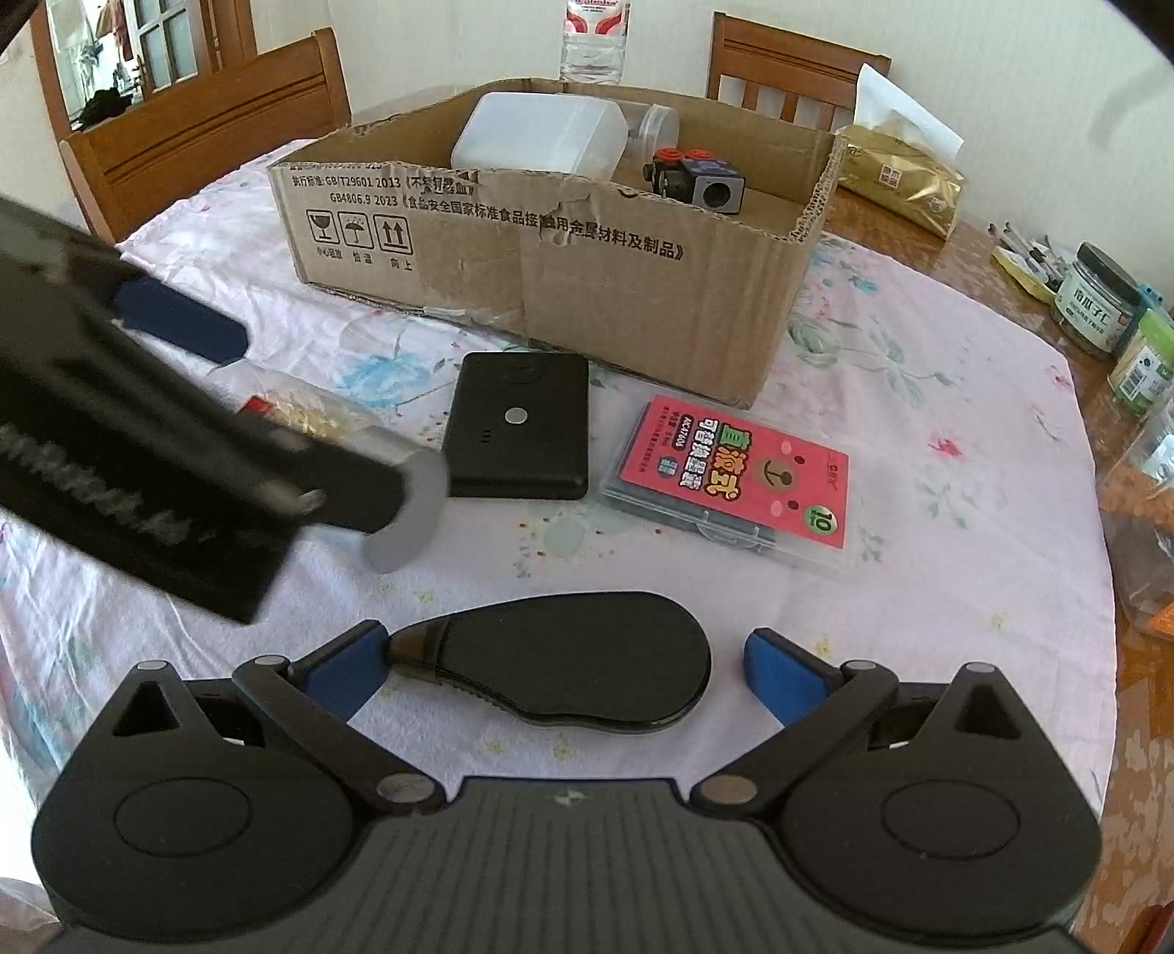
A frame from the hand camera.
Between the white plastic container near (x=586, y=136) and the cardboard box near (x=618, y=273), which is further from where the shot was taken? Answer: In terms of distance to the camera, between the cardboard box near (x=618, y=273) and the white plastic container near (x=586, y=136) the larger belongs to the white plastic container.
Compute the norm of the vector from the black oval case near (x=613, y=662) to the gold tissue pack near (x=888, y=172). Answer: The estimated distance from the gold tissue pack near (x=888, y=172) to the black oval case near (x=613, y=662) is 477 millimeters.
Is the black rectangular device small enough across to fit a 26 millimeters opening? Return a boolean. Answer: False
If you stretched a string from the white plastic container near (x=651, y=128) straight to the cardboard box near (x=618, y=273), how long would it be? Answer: The distance separating the white plastic container near (x=651, y=128) and the cardboard box near (x=618, y=273) is roughly 207 millimeters.
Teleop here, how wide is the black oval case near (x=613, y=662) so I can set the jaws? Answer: Edge to edge, the black oval case near (x=613, y=662) spans 33 millimeters.
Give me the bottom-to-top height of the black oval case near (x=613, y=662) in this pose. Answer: As it sits, the black oval case near (x=613, y=662) is 17 millimeters tall.
